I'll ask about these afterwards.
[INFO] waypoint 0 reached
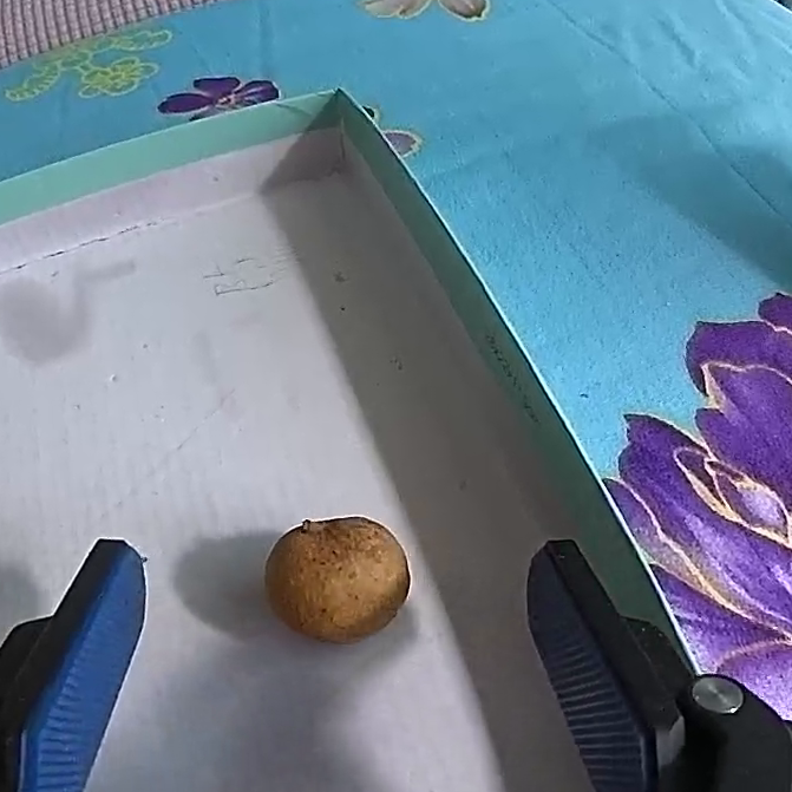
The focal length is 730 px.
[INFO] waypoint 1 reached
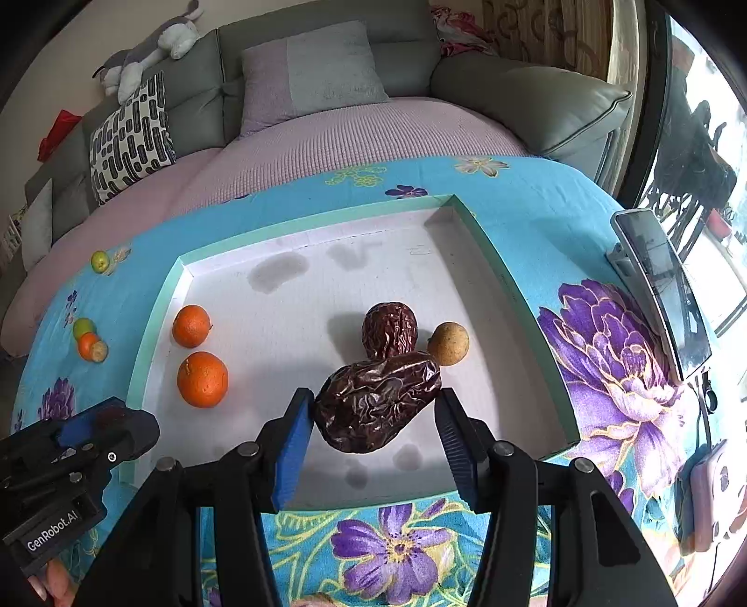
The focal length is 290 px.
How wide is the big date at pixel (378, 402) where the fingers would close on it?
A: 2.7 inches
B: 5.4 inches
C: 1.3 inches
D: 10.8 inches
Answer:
C: 1.3 inches
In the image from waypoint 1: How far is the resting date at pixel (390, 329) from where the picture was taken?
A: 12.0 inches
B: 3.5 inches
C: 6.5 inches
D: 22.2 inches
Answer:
C: 6.5 inches
